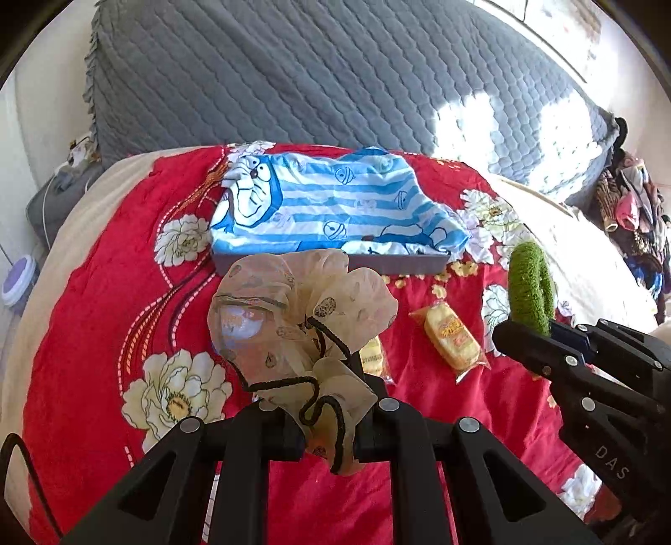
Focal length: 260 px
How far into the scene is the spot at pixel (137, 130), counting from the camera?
41.7 centimetres
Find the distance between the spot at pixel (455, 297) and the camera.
31.1 centimetres
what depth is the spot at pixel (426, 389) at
23.8 centimetres
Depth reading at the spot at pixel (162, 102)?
40.2 centimetres
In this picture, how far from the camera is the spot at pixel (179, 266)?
29.4 centimetres
